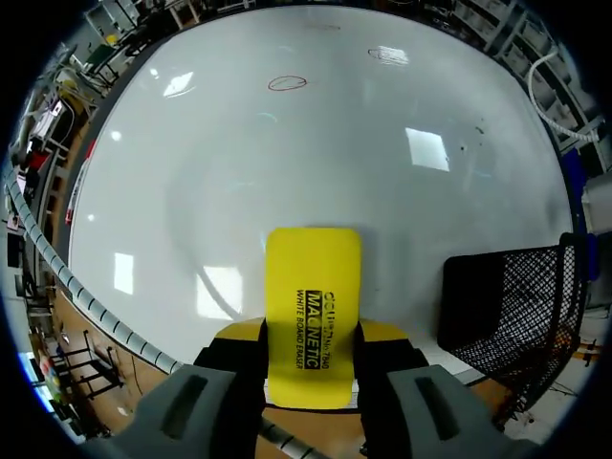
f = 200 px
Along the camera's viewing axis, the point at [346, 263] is 95 millimeters out.
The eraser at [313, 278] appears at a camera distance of 93 millimeters.
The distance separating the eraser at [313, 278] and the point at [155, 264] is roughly 134 millimeters.
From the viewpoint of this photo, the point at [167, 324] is 121 millimeters away.
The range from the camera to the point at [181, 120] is 150 millimeters.
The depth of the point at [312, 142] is 139 millimeters.
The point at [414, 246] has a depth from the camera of 125 millimeters.
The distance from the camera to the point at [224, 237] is 130 millimeters.
